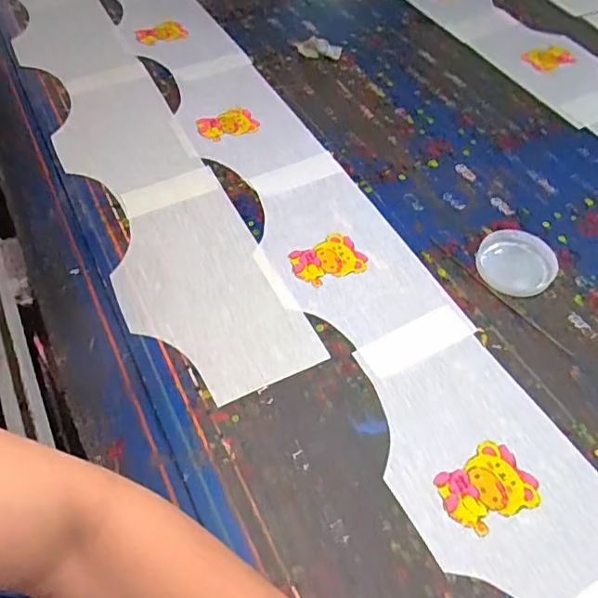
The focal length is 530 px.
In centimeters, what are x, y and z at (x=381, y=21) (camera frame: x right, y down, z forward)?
(15.4, -51.8, 98.8)

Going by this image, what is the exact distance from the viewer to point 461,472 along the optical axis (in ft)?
1.65

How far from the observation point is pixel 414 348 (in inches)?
22.79

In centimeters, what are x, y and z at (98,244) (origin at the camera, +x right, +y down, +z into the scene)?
(-25.3, -6.9, 66.9)

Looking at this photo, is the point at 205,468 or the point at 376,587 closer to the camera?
the point at 376,587

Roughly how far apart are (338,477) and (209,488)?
122 mm

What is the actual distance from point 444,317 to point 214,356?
0.26 m

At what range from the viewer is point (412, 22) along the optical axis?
1002 mm

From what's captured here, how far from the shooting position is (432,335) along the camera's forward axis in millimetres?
589

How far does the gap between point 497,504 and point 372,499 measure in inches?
4.48

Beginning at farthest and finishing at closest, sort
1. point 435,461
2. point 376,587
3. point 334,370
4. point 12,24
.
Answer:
1. point 12,24
2. point 334,370
3. point 435,461
4. point 376,587

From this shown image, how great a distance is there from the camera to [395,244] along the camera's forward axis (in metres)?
0.65

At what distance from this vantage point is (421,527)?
0.47 m

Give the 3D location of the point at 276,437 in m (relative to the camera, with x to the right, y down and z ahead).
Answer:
(-0.022, 0.137, 0.521)

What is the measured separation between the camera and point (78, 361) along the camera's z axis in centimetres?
58.3

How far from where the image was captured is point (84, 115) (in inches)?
36.04

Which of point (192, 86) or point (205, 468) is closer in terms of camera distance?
point (205, 468)

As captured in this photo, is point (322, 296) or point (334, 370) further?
point (322, 296)

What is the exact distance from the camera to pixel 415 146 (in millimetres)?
786

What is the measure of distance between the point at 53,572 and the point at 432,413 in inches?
14.35

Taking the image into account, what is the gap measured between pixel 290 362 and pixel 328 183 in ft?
0.94

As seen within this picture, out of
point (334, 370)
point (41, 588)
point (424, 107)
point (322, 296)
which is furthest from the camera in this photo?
point (424, 107)

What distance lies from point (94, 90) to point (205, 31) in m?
0.22
